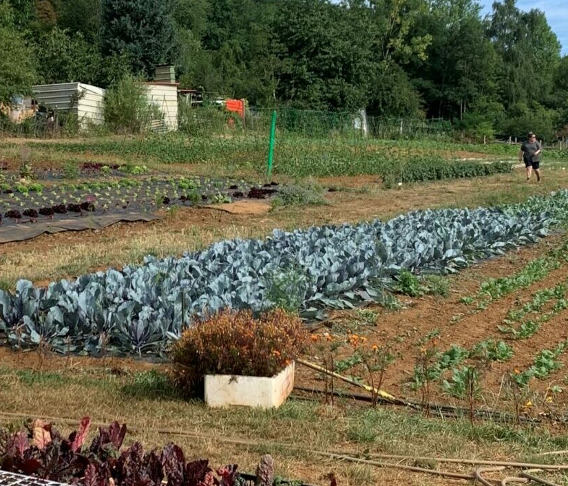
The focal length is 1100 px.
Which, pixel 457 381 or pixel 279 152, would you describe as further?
pixel 279 152

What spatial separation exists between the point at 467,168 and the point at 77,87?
16.9m

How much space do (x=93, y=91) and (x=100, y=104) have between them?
59cm

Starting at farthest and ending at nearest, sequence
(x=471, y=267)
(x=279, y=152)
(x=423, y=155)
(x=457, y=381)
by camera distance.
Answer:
(x=423, y=155) > (x=279, y=152) > (x=471, y=267) > (x=457, y=381)

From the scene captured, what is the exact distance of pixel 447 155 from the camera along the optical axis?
45152 millimetres

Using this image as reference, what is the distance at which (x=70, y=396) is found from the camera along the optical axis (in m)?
7.41

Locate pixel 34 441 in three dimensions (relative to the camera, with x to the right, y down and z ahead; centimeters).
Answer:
(-118, 94, 508)

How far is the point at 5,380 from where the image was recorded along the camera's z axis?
7.72 m

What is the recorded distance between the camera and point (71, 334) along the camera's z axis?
351 inches

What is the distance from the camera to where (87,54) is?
2025 inches

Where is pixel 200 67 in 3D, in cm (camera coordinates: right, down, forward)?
(-454, -947, 5923)

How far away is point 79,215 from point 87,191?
4.07 m

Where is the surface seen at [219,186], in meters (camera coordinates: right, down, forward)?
(-1.47, -1.30, 25.15)

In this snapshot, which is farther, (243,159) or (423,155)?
(423,155)

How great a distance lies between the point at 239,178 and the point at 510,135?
4988cm

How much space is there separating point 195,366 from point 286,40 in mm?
53513

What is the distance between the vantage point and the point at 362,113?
192ft

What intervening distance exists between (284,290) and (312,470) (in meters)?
3.61

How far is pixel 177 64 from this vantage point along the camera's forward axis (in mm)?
56375

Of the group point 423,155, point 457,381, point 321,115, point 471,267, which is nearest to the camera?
point 457,381

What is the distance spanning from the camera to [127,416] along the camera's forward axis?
7.00 m

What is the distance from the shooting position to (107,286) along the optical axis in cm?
942

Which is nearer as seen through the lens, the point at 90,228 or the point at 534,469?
the point at 534,469
